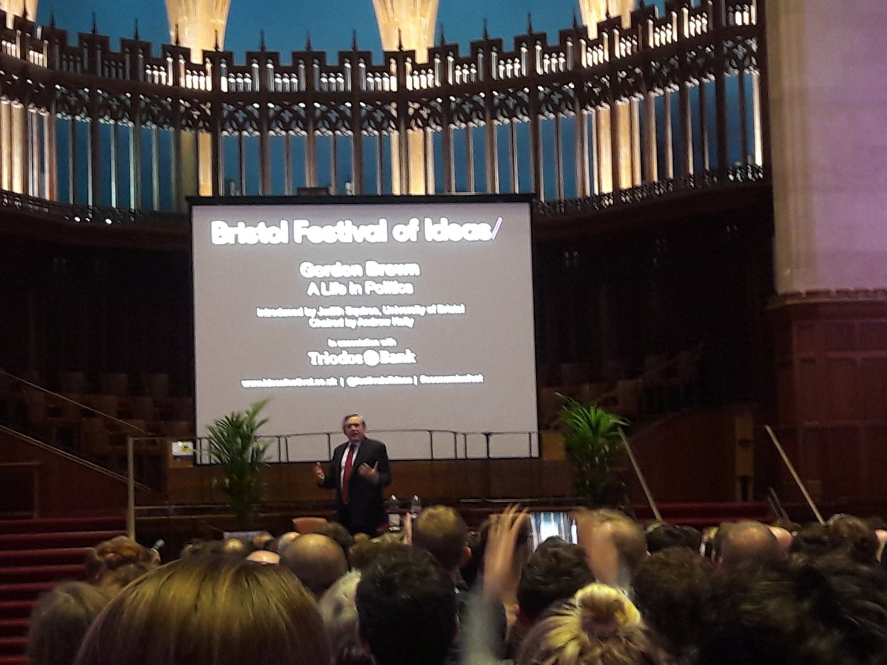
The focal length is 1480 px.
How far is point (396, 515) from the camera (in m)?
11.508
